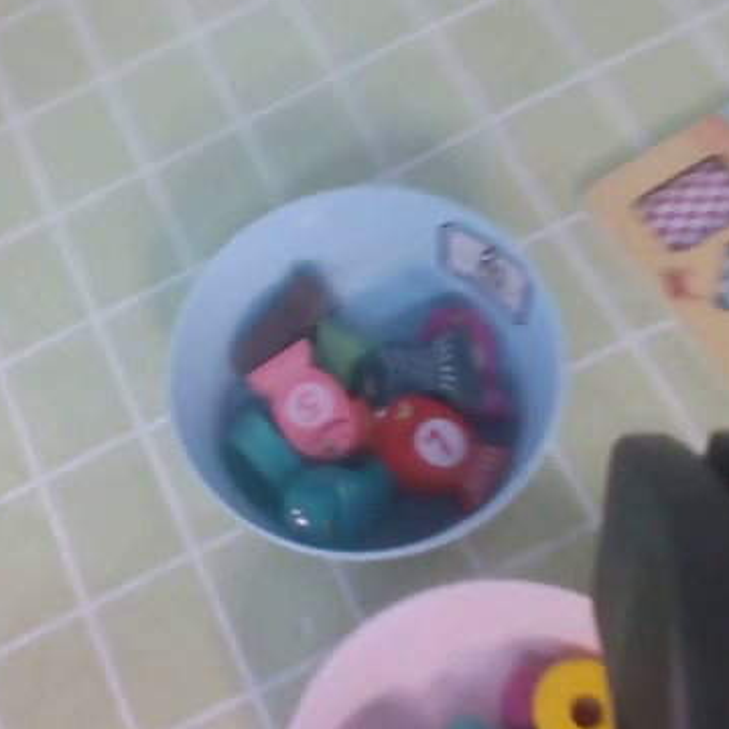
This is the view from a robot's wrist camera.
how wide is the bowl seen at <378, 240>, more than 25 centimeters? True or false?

false

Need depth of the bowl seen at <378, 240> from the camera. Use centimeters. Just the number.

39

